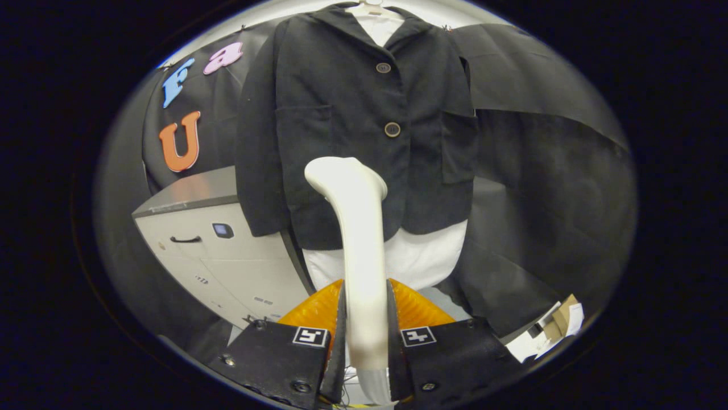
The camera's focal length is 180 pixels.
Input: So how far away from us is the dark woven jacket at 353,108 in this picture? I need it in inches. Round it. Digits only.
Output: 8
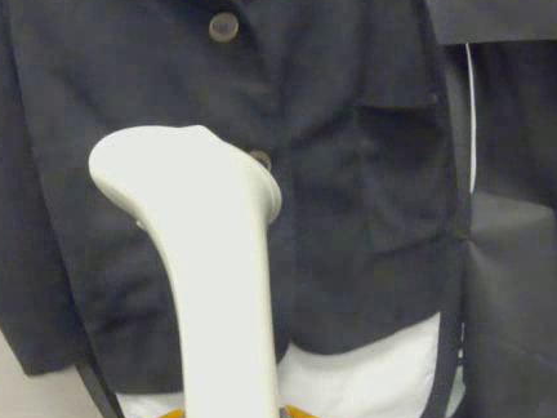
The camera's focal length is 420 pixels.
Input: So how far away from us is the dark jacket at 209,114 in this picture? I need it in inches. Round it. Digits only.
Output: 11
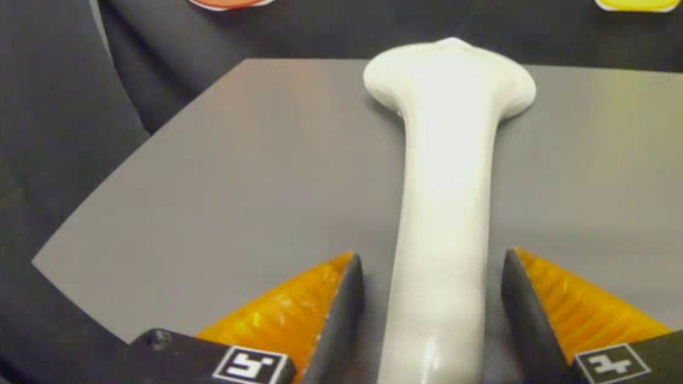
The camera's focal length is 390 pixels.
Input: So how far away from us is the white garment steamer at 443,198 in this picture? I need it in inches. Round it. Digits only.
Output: 6
